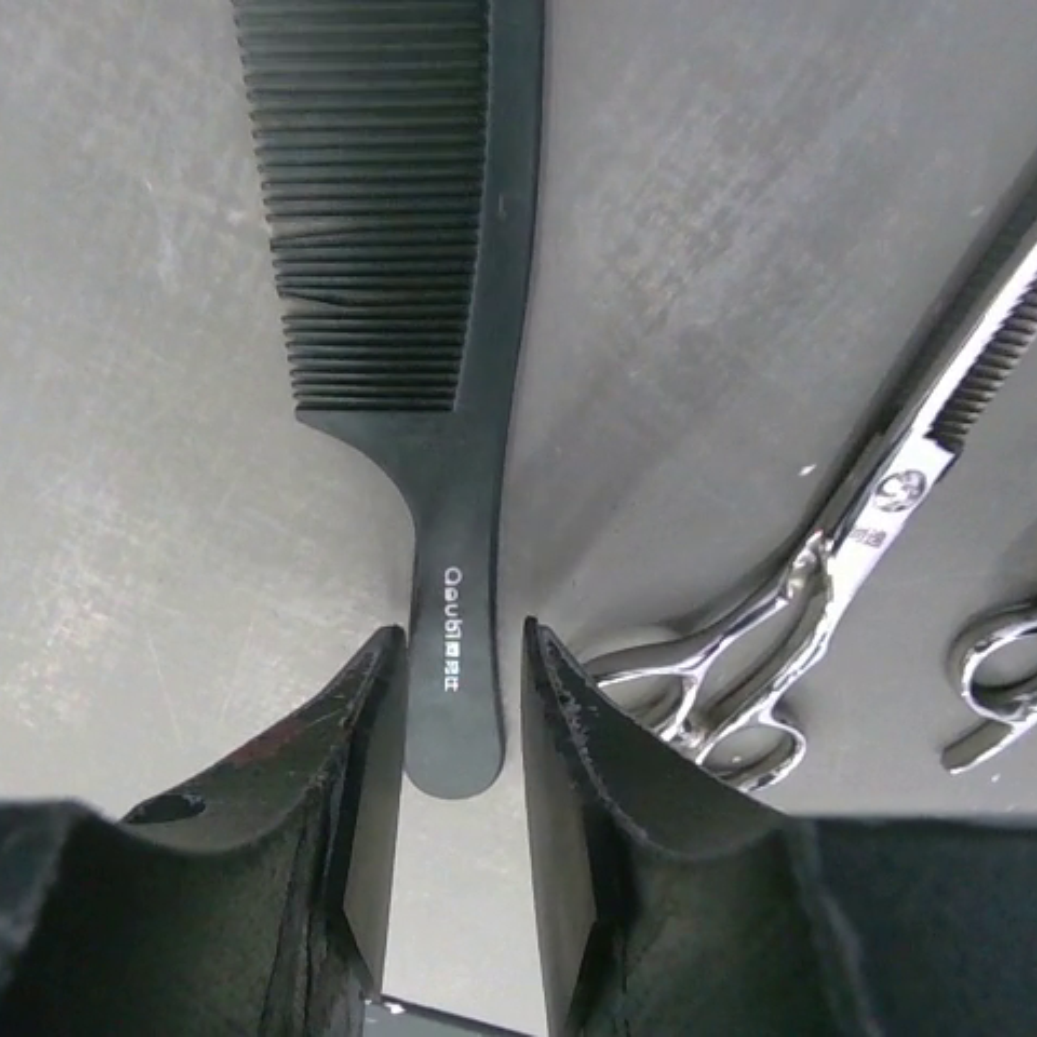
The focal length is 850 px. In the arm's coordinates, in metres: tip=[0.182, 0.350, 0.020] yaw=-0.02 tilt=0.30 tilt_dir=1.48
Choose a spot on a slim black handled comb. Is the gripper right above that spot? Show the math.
Slim black handled comb: at (392, 106)
Spot straight below the gripper: (464, 622)
Gap right in the image ≈ -0.009 m
Gap up in the image ≈ 0.085 m
Image right, in the arm's axes = (cos(yaw), sin(yaw)) = (cos(-0.02), sin(-0.02)) = (1.000, -0.020)
Image up, in the arm's axes = (-sin(yaw), cos(yaw)) = (0.020, 1.000)
Move = gap right · image right + gap up · image up = -0.009 · (1.000, -0.020) + 0.085 · (0.020, 1.000) = (-0.007, 0.085) m
New position = tip + move = (0.182, 0.350) + (-0.007, 0.085) = (0.175, 0.435) m
Length of the move = √((-0.007)² + 0.085²) = 0.085 m
Lined up (within 0.02 m)? 0.085 ≥ 0.02, so no
